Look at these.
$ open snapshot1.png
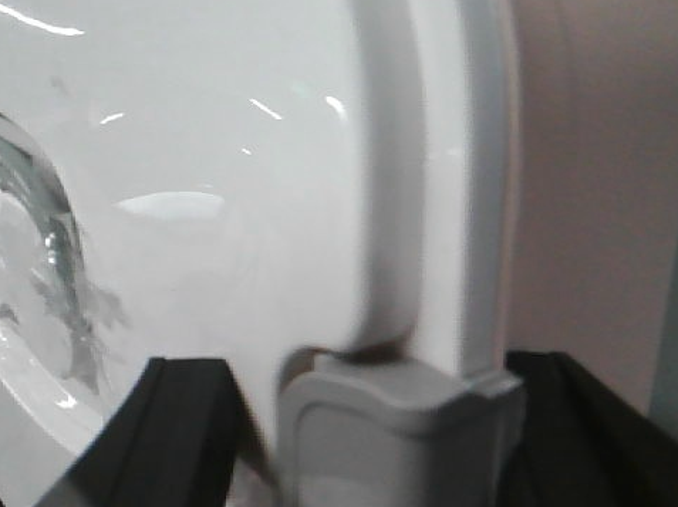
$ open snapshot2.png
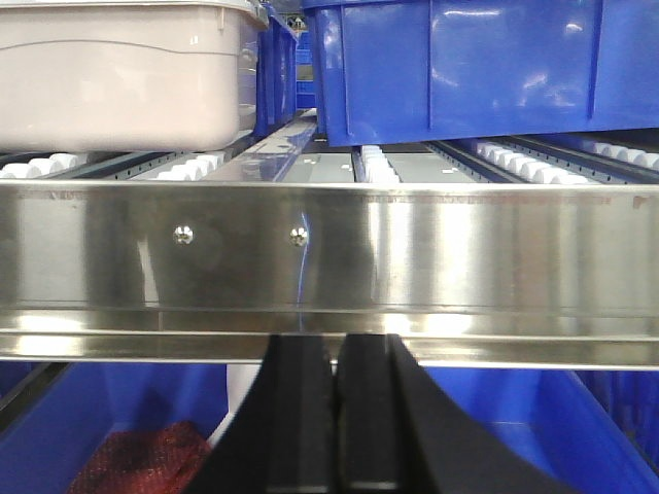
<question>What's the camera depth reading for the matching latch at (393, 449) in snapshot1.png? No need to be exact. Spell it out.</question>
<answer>Eighty-one millimetres</answer>
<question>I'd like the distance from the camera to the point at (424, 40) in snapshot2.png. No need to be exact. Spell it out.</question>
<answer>Five hundred seventy-five millimetres</answer>
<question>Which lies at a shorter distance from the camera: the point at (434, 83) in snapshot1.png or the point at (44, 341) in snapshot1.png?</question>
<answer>The point at (434, 83) in snapshot1.png</answer>
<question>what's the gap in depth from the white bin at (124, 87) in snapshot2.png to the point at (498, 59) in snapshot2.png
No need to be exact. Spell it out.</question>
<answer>One hundred millimetres</answer>
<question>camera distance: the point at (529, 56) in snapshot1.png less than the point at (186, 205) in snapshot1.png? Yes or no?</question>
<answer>Yes</answer>
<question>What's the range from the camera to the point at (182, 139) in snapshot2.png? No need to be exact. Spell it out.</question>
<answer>Five hundred six millimetres</answer>
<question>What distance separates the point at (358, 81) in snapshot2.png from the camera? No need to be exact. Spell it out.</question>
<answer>Five hundred ninety-two millimetres</answer>
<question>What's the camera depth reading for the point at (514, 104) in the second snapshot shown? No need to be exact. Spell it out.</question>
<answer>Six hundred four millimetres</answer>
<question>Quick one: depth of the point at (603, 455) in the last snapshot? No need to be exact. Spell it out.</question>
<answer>Six hundred eighty-four millimetres</answer>
